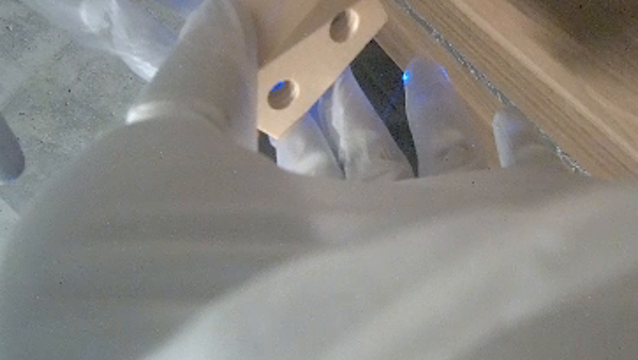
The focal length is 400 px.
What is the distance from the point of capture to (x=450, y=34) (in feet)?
1.005

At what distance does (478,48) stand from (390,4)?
0.169 meters

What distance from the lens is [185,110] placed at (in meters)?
0.074

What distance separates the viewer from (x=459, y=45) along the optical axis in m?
0.305

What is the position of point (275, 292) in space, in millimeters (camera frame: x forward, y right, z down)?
(52, -5, 13)

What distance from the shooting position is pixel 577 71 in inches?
6.98

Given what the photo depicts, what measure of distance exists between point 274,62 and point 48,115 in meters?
0.832

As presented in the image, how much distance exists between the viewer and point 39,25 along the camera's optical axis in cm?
67.8

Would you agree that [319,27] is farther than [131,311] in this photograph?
Yes

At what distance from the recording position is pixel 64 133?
83.7 cm

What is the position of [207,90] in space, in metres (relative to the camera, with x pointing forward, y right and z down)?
(0.079, -0.021, -0.016)

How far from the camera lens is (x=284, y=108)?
0.122m

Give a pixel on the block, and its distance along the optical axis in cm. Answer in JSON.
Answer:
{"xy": [307, 29], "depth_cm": 11.2}

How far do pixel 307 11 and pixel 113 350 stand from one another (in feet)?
0.286

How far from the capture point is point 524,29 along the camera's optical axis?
196 mm

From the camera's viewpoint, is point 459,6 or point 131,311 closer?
point 131,311

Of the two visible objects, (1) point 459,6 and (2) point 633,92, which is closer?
(2) point 633,92

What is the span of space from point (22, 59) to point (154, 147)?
796 millimetres
